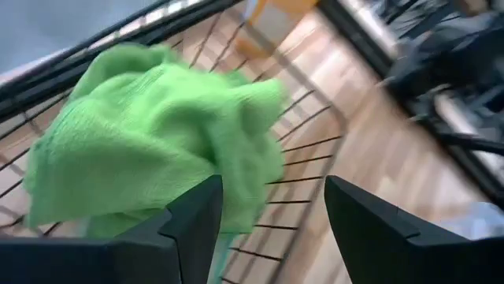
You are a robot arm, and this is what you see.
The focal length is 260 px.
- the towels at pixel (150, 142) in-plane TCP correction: left 6.6 cm, then up 0.9 cm
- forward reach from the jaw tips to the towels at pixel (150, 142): 3.4 cm
